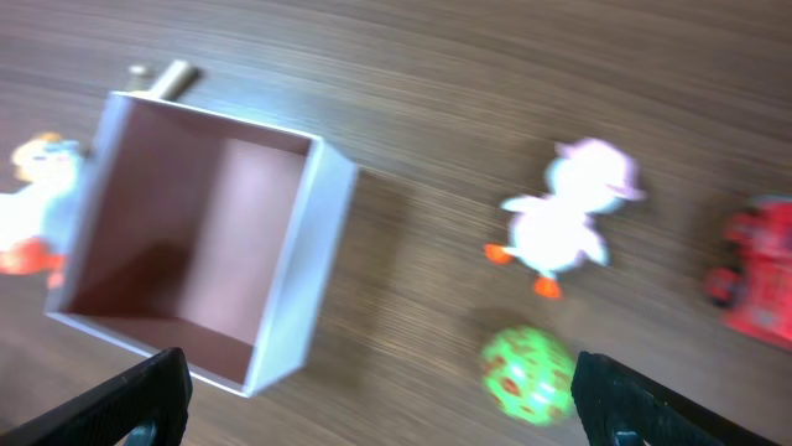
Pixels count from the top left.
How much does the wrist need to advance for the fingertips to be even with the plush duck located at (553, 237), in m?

0.189 metres

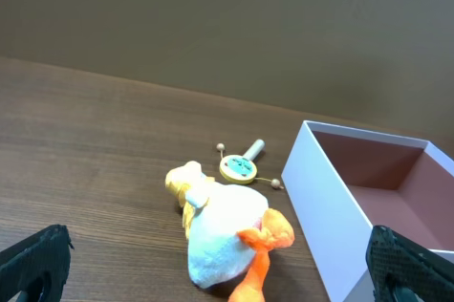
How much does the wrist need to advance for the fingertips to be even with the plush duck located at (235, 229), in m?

0.109 metres

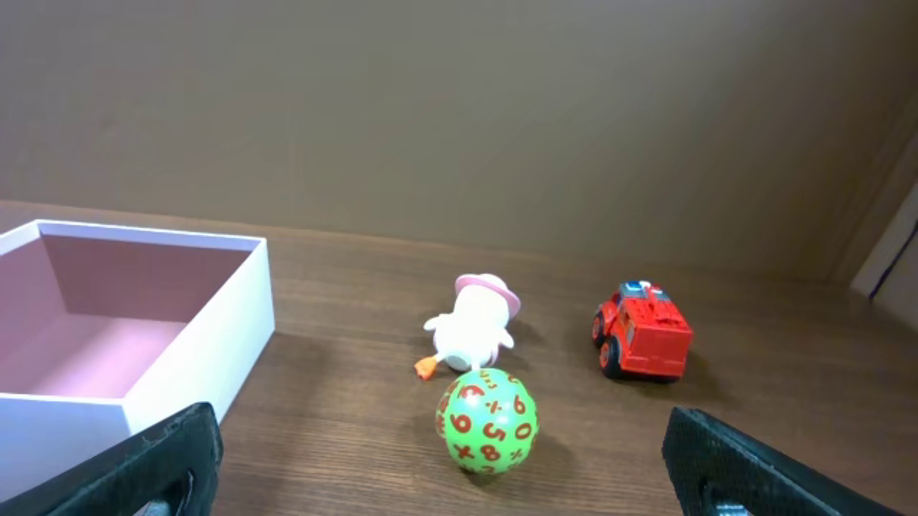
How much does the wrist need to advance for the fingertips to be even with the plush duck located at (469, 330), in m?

0.249 metres

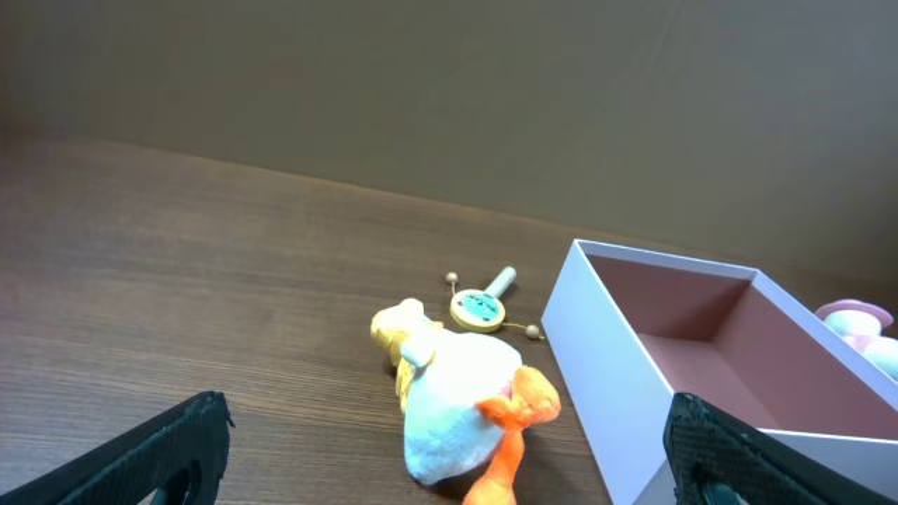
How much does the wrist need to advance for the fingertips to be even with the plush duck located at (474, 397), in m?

0.109 metres

